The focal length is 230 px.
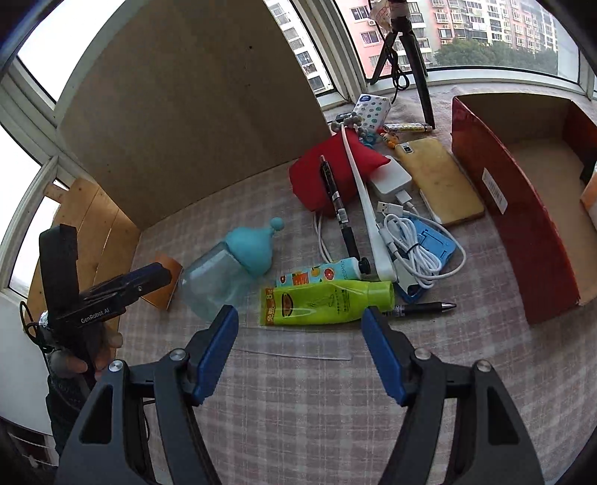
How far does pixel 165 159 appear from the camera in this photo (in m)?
0.37

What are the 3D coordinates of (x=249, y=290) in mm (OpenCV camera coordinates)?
(-64, 54, 289)

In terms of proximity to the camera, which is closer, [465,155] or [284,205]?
[465,155]

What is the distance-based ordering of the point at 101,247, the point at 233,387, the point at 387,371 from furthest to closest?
1. the point at 101,247
2. the point at 233,387
3. the point at 387,371

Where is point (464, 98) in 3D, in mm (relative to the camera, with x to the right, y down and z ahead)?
(196, -178, 174)

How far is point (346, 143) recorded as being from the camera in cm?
25.6

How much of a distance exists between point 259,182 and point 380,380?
0.34 m

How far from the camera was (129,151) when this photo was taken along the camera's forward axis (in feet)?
1.14

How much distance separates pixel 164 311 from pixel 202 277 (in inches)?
7.44

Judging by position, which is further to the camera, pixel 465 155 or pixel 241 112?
pixel 241 112

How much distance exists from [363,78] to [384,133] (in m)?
0.18

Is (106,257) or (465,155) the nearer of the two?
(465,155)

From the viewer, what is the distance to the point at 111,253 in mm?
447

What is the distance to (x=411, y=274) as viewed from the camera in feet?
0.61

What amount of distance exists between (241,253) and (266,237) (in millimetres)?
39

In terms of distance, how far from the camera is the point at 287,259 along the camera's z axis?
28.7cm

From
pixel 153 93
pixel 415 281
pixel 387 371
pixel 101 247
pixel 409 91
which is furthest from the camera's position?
pixel 101 247

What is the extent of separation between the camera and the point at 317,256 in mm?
270

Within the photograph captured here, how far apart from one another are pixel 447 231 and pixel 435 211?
2.9cm

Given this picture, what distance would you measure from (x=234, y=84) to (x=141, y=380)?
14.26 inches

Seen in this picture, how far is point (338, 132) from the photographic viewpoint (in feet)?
0.92

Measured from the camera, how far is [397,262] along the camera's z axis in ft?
0.66

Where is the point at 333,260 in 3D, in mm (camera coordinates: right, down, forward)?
(38, 13, 258)
